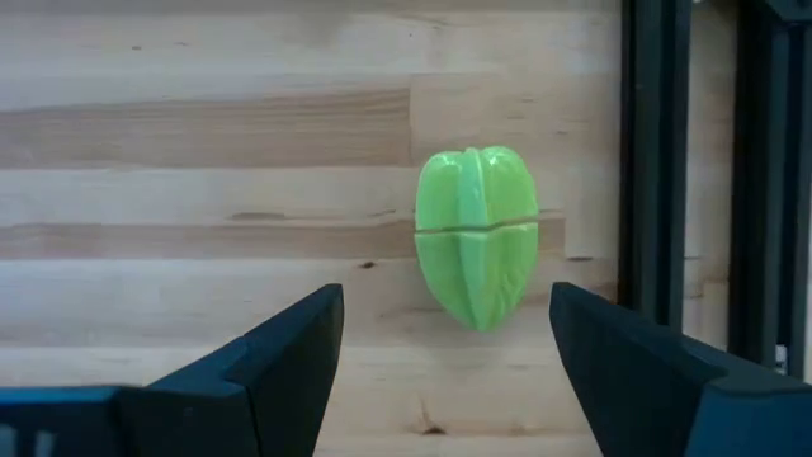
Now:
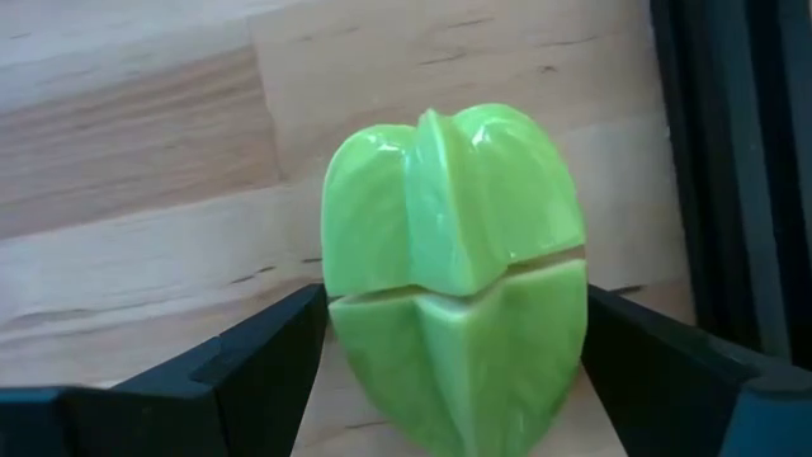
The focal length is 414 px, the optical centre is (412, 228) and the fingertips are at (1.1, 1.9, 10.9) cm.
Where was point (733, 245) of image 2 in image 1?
[639, 241]
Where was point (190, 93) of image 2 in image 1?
[369, 108]
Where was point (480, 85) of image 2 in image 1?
[525, 135]
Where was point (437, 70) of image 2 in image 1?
[504, 122]
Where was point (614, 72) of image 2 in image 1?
[595, 141]
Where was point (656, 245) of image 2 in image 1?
[603, 237]
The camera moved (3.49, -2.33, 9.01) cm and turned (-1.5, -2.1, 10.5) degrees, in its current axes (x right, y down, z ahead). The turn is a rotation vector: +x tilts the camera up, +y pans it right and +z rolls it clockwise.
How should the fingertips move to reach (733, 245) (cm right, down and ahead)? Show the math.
Match in image 1: (639, 241)
Lens distortion: small
Corrected for the turn = (639, 241) rotated by (1.5, 2.1, -10.5) degrees = (657, 186)
Parallax in x = 657 - 733 = -76 px
Pixels from centre = 657 - 412 = 245 px
Depth = (focal length * move right - pixels from centre * move ahead) / parallax = (414 * 3.49 - 245 * 9.01) / (-76) = (1444.86 - 2207.45) / (-76) = -762.59 / (-76) = 10.0 cm
Right of the camera: about 7.9 cm
Down from the camera: about 0.4 cm
Offset = (right, down, depth) - fingertips = (7.9, 0.4, 10.0) - (1.1, 1.9, 10.9) = (6.8, -1.5, -0.9) cm
Would closing now pinch that exact spot? no
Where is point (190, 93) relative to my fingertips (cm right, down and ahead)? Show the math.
Match in image 1: (369, 108)
Lens distortion: small
Corrected for the turn = (369, 108) rotated by (1.5, 2.1, -10.5) degrees = (362, 105)
Parallax in x = 362 - 190 = 172 px
Pixels from centre = 362 - 412 = -50 px
Depth = (focal length * move right - pixels from centre * move ahead) / parallax = (414 * 3.49 - (-50) * 9.01) / 172 = (1444.86 - (-450.5)) / 172 = 1895.36 / 172 = 11.0 cm
Right of the camera = (x - centre x) * depth / focal length = (190 - 412) * 11.0 / 414 = -5.9 cm
Down from the camera = (y - centre y) * depth / focal length = (93 - 228) * 11.0 / 414 = -3.6 cm
Offset = (right, down, depth) - fingertips = (-5.9, -3.6, 11.0) - (1.1, 1.9, 10.9) = (-7.0, -5.5, 0.1) cm
Would closing now pinch that exact spot? no
